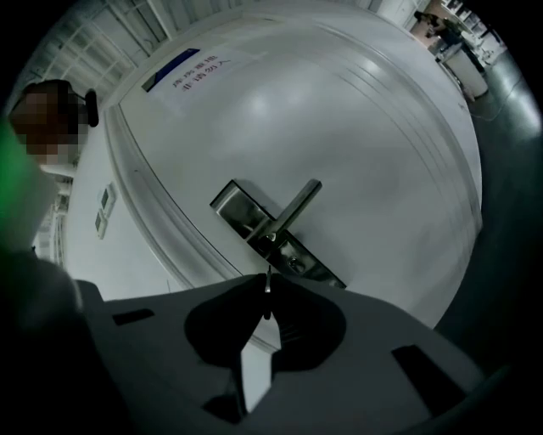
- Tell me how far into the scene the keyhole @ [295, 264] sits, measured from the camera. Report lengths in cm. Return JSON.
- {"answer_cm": 24}
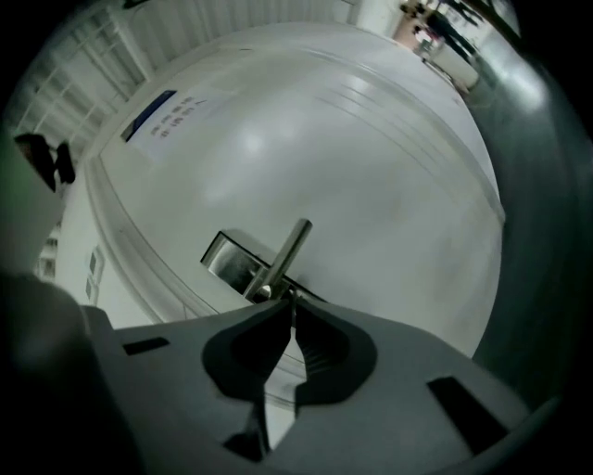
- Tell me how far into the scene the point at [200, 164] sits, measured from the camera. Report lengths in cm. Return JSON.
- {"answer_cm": 26}
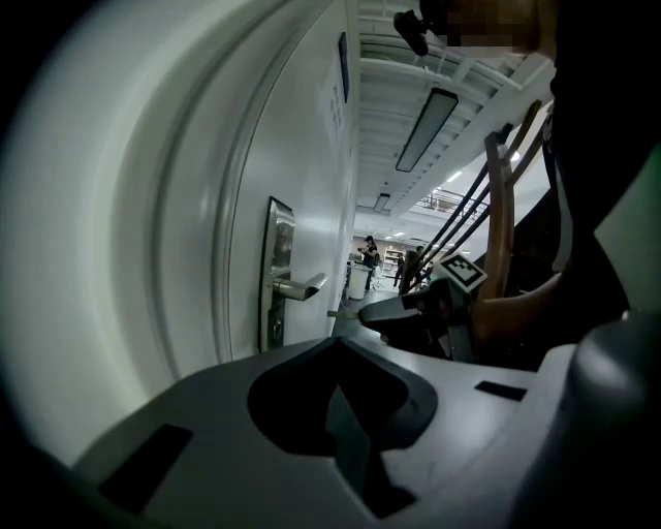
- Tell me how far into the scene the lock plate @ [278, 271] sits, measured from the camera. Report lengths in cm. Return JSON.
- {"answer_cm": 23}
